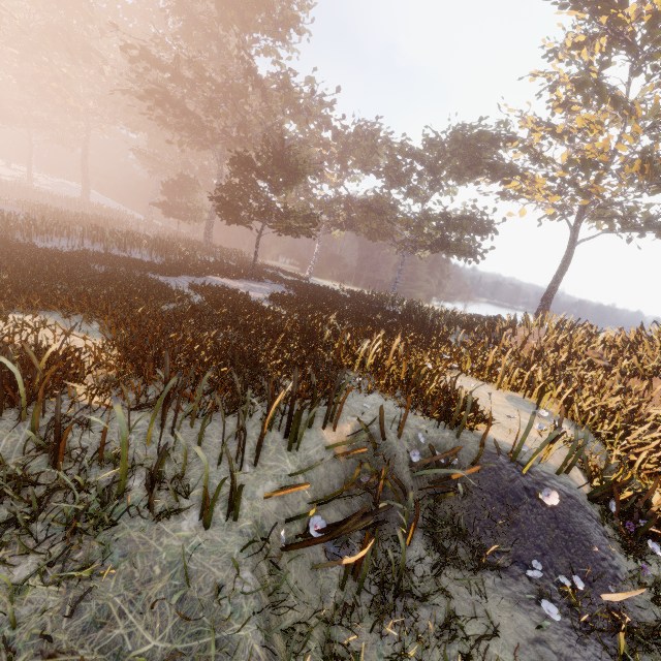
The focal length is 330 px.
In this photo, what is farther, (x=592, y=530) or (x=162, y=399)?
(x=592, y=530)

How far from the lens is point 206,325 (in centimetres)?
883

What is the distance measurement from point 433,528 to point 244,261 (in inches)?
1234

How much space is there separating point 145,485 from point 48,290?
860cm

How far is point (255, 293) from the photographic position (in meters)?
17.8

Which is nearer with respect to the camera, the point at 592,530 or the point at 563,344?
the point at 592,530

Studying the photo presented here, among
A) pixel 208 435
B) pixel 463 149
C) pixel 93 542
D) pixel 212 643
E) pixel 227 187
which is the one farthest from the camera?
pixel 463 149

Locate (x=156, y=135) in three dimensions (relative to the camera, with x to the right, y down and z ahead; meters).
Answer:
(-24.65, -27.58, 46.81)

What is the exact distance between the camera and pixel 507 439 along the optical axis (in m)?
7.31

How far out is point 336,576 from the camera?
4.39 m

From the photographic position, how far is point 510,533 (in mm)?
5570

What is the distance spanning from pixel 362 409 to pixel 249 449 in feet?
9.31

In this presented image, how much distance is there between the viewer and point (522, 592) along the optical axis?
4.85 m

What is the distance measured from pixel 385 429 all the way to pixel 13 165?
4084 inches

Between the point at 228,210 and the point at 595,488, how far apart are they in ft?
68.3

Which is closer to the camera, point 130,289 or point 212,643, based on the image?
point 212,643

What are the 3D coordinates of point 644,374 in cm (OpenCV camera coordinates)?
(1262, 176, 1327)

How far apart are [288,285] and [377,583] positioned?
20.1m

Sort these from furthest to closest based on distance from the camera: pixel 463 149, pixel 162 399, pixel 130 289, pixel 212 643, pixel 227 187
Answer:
pixel 463 149, pixel 227 187, pixel 130 289, pixel 162 399, pixel 212 643

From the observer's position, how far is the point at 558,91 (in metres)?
30.9

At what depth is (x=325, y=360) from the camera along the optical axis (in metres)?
8.49

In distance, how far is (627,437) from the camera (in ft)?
29.8

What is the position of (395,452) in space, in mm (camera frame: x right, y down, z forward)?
(1155, 2190, 5914)
